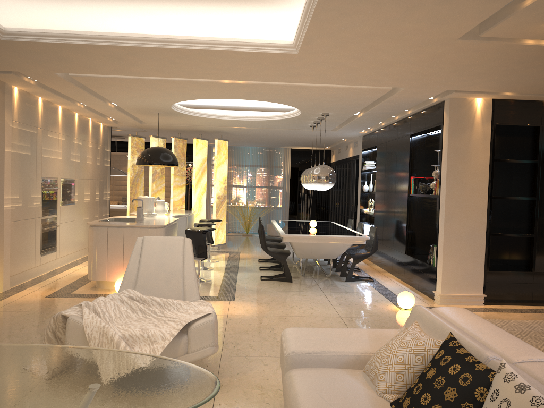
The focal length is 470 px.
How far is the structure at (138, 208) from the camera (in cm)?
681.8
